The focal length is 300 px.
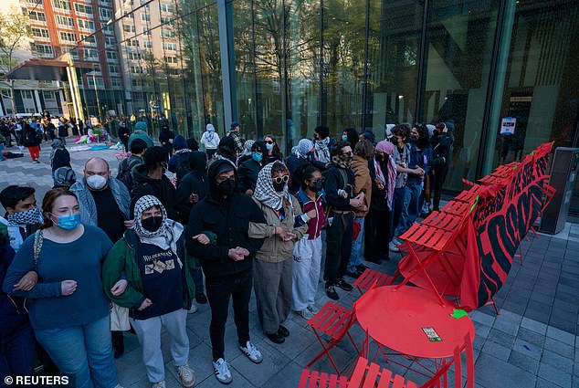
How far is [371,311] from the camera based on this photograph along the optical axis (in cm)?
249

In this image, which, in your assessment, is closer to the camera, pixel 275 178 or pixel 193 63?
pixel 275 178

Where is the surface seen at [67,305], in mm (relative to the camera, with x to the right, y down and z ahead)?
(-1614, 809, 2213)

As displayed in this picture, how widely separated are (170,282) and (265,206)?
1.07 m

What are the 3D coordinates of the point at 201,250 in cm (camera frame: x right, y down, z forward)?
(-72, 46, 248)

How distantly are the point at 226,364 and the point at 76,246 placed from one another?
1683 millimetres

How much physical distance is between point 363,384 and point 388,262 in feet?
11.7

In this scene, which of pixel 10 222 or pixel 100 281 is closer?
pixel 100 281

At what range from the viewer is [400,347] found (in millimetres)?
2096

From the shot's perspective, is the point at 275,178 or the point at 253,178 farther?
the point at 253,178

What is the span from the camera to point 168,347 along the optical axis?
10.7 feet

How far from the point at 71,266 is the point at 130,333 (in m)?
1.73

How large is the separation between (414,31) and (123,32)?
19.4 metres

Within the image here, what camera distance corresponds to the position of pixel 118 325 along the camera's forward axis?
2.49 m

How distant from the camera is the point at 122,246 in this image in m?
2.32

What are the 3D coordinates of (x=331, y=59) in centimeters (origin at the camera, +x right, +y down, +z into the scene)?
(140, -444, 1007)

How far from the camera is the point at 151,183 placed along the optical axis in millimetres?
3561

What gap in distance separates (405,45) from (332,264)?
7358mm

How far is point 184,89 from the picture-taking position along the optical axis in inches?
658

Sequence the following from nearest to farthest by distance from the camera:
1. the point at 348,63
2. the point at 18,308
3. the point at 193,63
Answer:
1. the point at 18,308
2. the point at 348,63
3. the point at 193,63

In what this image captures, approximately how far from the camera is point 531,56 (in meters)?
7.18

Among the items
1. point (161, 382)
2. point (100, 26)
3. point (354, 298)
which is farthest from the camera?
point (100, 26)

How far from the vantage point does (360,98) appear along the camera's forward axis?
31.2ft
